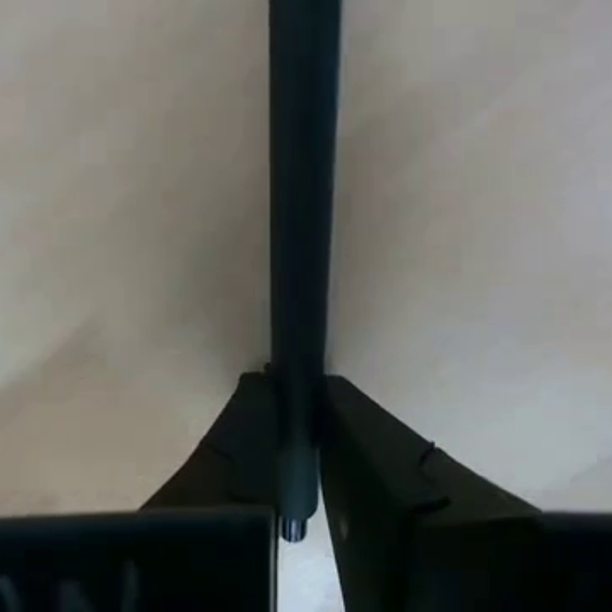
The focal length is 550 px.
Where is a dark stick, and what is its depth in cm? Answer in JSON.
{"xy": [301, 252], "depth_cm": 9.7}
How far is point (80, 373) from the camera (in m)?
0.11
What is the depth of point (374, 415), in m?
0.09
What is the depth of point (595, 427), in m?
0.12
